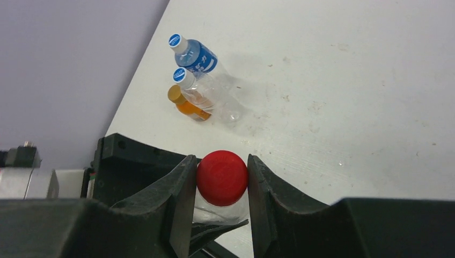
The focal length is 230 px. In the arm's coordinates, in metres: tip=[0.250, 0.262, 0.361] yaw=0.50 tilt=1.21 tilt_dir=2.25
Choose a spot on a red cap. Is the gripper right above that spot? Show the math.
Red cap: at (221, 174)
Where the gripper would land: (221, 157)
Error right in the picture ≈ 0.007 m
Error up in the picture ≈ -0.013 m
Picture right, in the arm's axes = (cos(yaw), sin(yaw)) = (cos(0.50), sin(0.50)) = (0.878, 0.479)
Picture up, in the arm's axes = (-sin(yaw), cos(yaw)) = (-0.479, 0.878)
Move = error right * picture right + error up * picture up = 0.007 * (0.878, 0.479) + (-0.013) * (-0.479, 0.878) = (0.012, -0.008) m
New position = tip + move = (0.250, 0.262) + (0.012, -0.008) = (0.262, 0.254) m
Length of the move = sqrt(0.012^2 + (-0.008)^2) = 0.014 m
Lined up (within 0.02 m)? 0.014 < 0.02, so yes
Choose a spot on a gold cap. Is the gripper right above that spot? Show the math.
Gold cap: at (173, 92)
Where the gripper would land: (221, 157)
Error right in the picture ≈ -0.242 m
Error up in the picture ≈ 0.201 m
Picture right, in the arm's axes = (cos(yaw), sin(yaw)) = (cos(0.50), sin(0.50)) = (0.878, 0.479)
Picture up, in the arm's axes = (-sin(yaw), cos(yaw)) = (-0.479, 0.878)
Move = error right * picture right + error up * picture up = -0.242 * (0.878, 0.479) + 0.201 * (-0.479, 0.878) = (-0.309, 0.061) m
New position = tip + move = (0.250, 0.262) + (-0.309, 0.061) = (-0.059, 0.323) m
Length of the move = sqrt((-0.309)^2 + 0.061^2) = 0.315 m
Lined up (within 0.02 m)? 0.315 >= 0.02, so no
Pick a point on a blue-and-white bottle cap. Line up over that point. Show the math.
Blue-and-white bottle cap: at (177, 41)
Where the gripper would land: (221, 157)
Error right in the picture ≈ -0.166 m
Error up in the picture ≈ 0.248 m
Picture right, in the arm's axes = (cos(yaw), sin(yaw)) = (cos(0.50), sin(0.50)) = (0.878, 0.479)
Picture up, in the arm's axes = (-sin(yaw), cos(yaw)) = (-0.479, 0.878)
Move = error right * picture right + error up * picture up = -0.166 * (0.878, 0.479) + 0.248 * (-0.479, 0.878) = (-0.265, 0.138) m
New position = tip + move = (0.250, 0.262) + (-0.265, 0.138) = (-0.015, 0.400) m
Length of the move = sqrt((-0.265)^2 + 0.138^2) = 0.299 m
Lined up to begin with (within 0.02 m)? 0.299 >= 0.02, so no
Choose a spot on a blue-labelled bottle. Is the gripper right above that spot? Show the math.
Blue-labelled bottle: at (195, 57)
Where the gripper would land: (221, 157)
Error right in the picture ≈ -0.157 m
Error up in the picture ≈ 0.238 m
Picture right, in the arm's axes = (cos(yaw), sin(yaw)) = (cos(0.50), sin(0.50)) = (0.878, 0.479)
Picture up, in the arm's axes = (-sin(yaw), cos(yaw)) = (-0.479, 0.878)
Move = error right * picture right + error up * picture up = -0.157 * (0.878, 0.479) + 0.238 * (-0.479, 0.878) = (-0.252, 0.134) m
New position = tip + move = (0.250, 0.262) + (-0.252, 0.134) = (-0.002, 0.396) m
Length of the move = sqrt((-0.252)^2 + 0.134^2) = 0.285 m
Lined up (within 0.02 m)? 0.285 >= 0.02, so no
